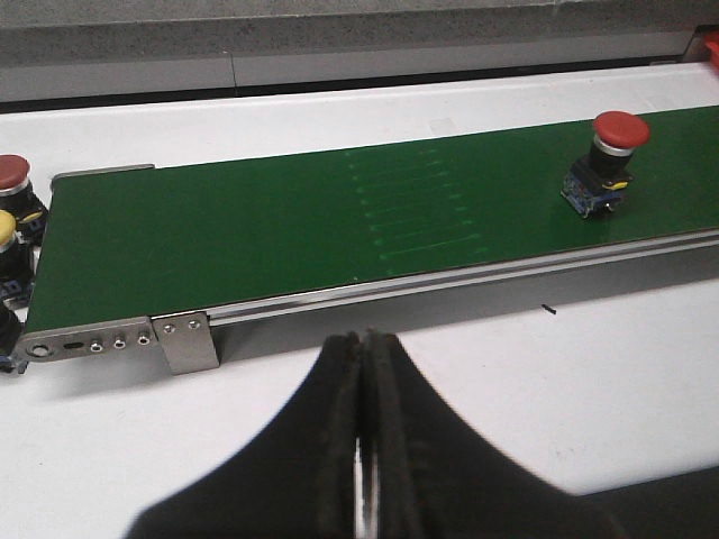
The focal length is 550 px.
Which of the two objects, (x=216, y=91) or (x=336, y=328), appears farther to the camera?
(x=216, y=91)

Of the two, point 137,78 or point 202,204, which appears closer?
point 202,204

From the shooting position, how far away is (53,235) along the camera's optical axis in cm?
39.7

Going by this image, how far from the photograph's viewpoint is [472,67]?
0.682 metres

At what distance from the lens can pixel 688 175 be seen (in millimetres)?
465

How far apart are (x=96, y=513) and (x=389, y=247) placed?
25.1cm

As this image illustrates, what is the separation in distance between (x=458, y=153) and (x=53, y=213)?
325 millimetres

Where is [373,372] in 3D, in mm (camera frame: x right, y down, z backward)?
(2, 24, -102)

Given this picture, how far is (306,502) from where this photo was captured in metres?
0.062

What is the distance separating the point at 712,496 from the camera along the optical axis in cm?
35.7

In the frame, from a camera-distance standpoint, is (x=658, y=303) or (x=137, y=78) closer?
(x=658, y=303)

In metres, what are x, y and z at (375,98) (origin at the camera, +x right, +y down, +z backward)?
(0.018, -0.173, -0.652)

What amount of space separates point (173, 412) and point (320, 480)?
0.349m

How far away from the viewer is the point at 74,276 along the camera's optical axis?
1.218 ft

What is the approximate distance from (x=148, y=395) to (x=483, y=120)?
45.1 cm

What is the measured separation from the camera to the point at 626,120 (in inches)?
15.75

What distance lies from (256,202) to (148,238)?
0.271 ft

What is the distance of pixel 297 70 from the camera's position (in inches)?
25.07

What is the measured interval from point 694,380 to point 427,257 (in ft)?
0.726

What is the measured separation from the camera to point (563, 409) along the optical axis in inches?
15.51

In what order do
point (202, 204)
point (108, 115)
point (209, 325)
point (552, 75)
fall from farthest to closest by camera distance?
point (552, 75) > point (108, 115) > point (202, 204) > point (209, 325)

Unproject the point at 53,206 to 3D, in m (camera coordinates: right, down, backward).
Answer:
(-0.231, -0.029, -0.417)

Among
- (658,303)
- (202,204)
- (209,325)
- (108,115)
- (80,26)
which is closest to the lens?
(209,325)
